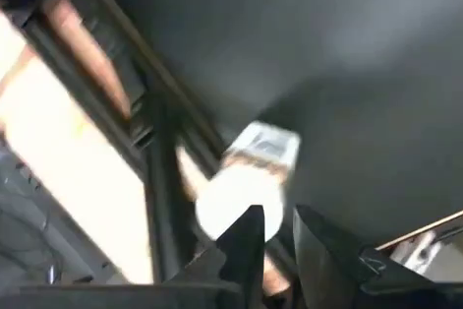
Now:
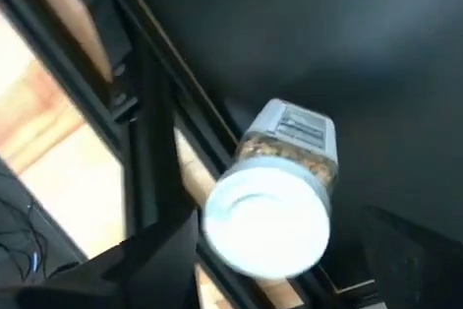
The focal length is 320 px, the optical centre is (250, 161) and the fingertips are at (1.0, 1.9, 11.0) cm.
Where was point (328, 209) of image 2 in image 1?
[283, 200]
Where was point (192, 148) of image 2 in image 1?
[189, 160]
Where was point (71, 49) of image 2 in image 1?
[96, 89]
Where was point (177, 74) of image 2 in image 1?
[179, 104]
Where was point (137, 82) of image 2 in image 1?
[150, 115]
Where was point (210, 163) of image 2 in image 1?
[202, 170]
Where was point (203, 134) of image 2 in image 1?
[198, 147]
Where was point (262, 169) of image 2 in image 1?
[236, 175]
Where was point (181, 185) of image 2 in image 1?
[180, 188]
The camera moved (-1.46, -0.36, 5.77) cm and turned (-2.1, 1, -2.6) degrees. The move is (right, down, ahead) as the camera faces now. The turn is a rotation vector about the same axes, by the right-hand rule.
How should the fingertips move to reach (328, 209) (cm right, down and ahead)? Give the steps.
In image 1: (283, 200)
Lens distortion: small
Corrected for the turn = (283, 200) rotated by (2.1, -1, 2.6) degrees = (276, 189)
Shift in x = 276 - 328 = -52 px
Pixels from centre = 276 - 250 = 26 px
Depth = (focal length * move right - pixels from centre * move ahead) / shift = (320 * (-1.46) - 26 * 5.77) / (-52) = (-467.2 - 150.02) / (-52) = -617.22 / (-52) = 11.9 cm
Right of the camera = (x - centre x) * depth / focal length = (328 - 250) * 11.9 / 320 = 2.9 cm
Down from the camera = (y - centre y) * depth / focal length = (209 - 161) * 11.9 / 320 = 1.8 cm
From the fingertips = (right, down, depth) - fingertips = (2.9, 1.8, 11.9) - (1.0, 1.9, 11.0) = (1.9, -0.1, 0.9) cm
Between the fingers? maybe
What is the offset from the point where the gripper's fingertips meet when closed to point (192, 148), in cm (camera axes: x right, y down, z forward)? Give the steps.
In image 1: (189, 160)
Lens distortion: small
Corrected for the turn = (189, 160) rotated by (2.1, -1, 2.6) degrees = (184, 145)
Shift in x = 184 - 192 = -8 px, too small to triangulate
Depth ~ 21.0 cm
Right of the camera = (x - centre x) * depth / focal length = (192 - 250) * 21.0 / 320 = -3.8 cm
Down from the camera = (y - centre y) * depth / focal length = (148 - 161) * 21.0 / 320 = -0.9 cm
From the fingertips = (right, down, depth) - fingertips = (-3.8, -0.9, 21.0) - (1.0, 1.9, 11.0) = (-4.8, -2.8, 10.0) cm
Between the fingers? no
